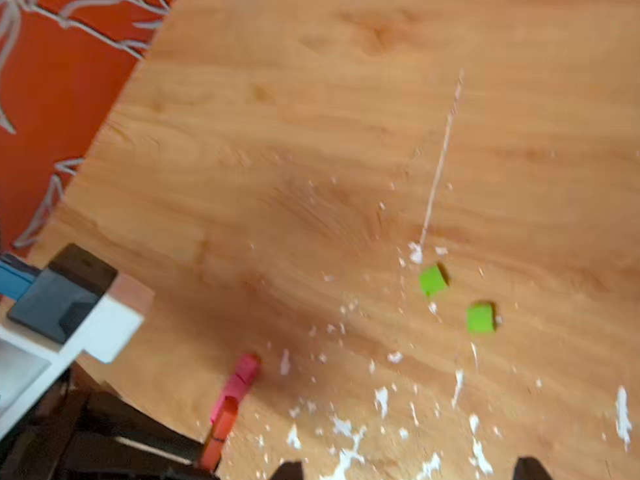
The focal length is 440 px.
Query: I'd like the distance from the camera to the point at (460, 286).
Result: 31.4 centimeters
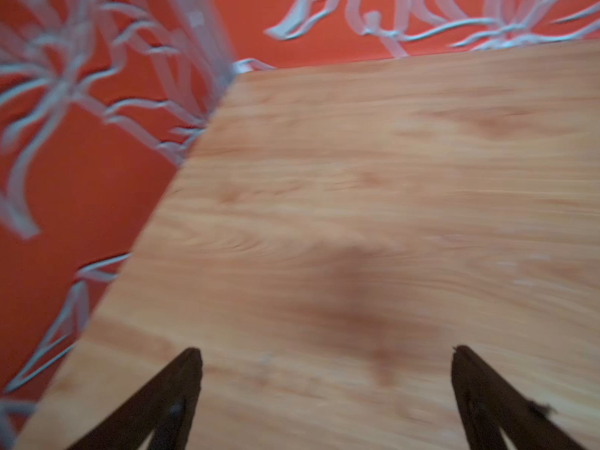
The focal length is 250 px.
Query: I'd like the distance from the camera to the point at (120, 32).
Result: 35.5 centimeters
